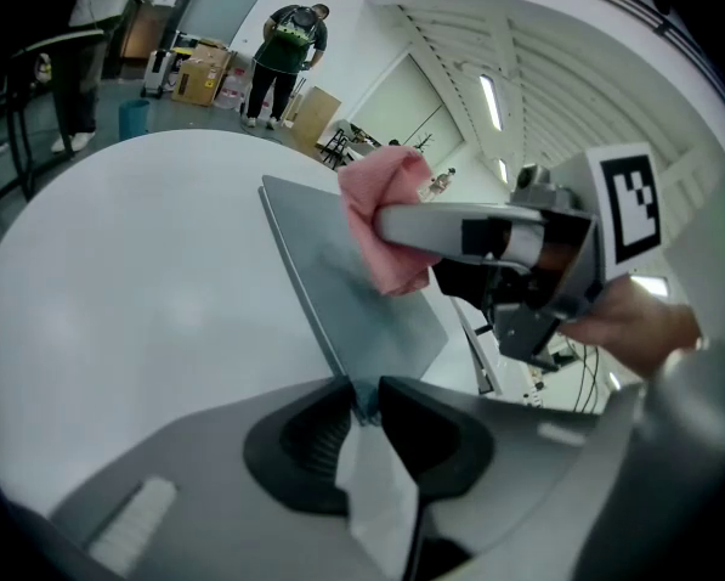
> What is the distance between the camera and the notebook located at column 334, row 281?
14.7 centimeters.
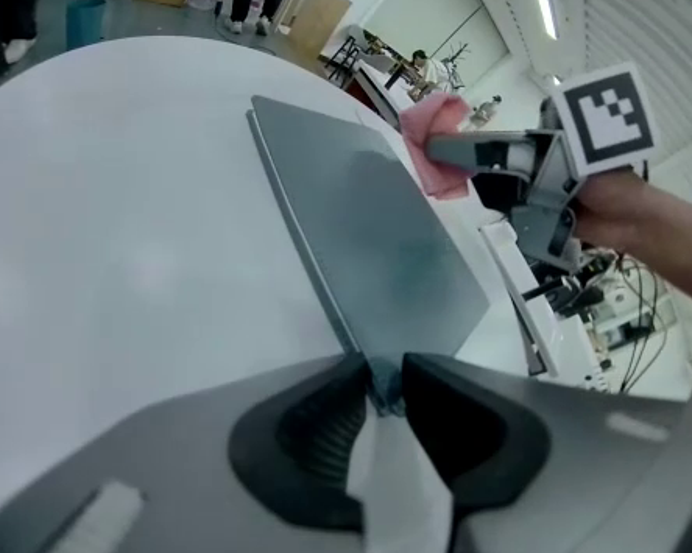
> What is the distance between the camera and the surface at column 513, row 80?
378.8 centimeters.
